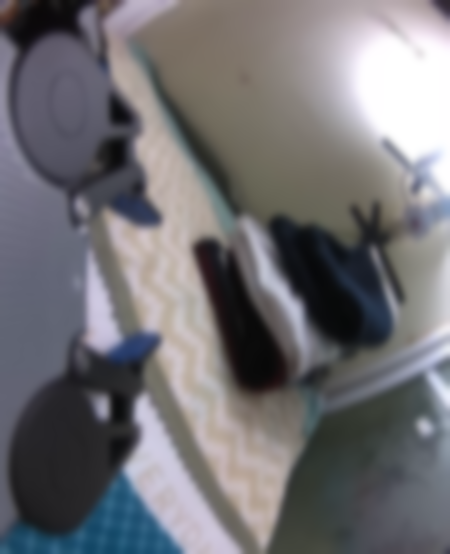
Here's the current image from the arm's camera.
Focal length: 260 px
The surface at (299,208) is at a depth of 54 cm.
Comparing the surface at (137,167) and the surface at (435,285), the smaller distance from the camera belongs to the surface at (137,167).
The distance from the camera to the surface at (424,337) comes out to 45 cm.
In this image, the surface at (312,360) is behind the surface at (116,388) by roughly 18 cm.
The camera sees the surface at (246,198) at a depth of 54 cm.
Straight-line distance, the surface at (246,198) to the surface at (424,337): 53 cm.
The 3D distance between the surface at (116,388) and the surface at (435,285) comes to 65 cm.
